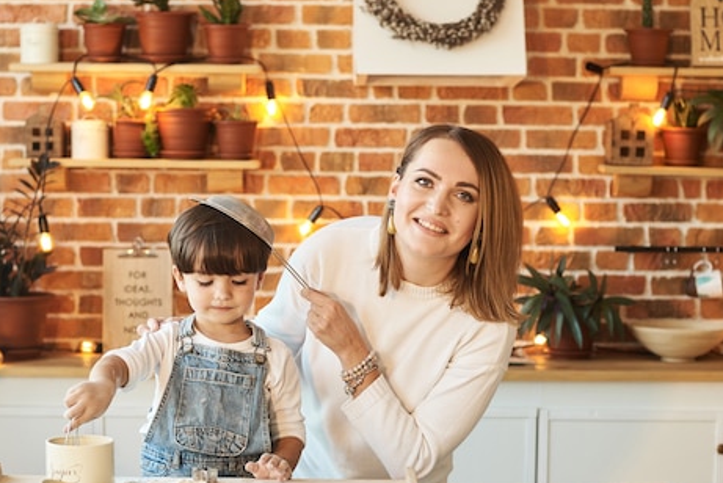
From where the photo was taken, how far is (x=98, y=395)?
226 centimetres

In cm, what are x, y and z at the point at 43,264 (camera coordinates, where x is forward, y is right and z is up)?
(440, -108, -8)

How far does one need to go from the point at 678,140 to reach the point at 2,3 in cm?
241

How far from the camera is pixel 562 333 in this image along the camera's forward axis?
14.5 ft

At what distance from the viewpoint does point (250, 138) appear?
446 cm

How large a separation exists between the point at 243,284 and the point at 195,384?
0.73 ft

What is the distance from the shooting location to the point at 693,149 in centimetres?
456

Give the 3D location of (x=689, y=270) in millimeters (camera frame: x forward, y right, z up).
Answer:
(4691, 1185, -105)

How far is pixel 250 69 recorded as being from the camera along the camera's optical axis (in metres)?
4.39

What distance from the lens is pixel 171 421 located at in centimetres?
255

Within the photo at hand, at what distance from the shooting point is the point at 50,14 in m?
4.55

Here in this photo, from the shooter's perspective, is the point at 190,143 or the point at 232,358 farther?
the point at 190,143

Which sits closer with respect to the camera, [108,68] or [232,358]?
[232,358]

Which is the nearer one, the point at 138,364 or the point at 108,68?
the point at 138,364

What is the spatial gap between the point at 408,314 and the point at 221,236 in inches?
17.3

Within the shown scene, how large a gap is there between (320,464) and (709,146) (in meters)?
2.46

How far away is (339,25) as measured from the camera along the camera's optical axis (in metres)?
4.57

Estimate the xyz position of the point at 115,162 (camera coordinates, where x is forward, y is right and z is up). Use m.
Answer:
(4.41, -0.84, 0.27)

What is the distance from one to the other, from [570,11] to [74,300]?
2.03m

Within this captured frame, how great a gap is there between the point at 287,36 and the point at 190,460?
7.64 ft

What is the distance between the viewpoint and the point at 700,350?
4.39 meters
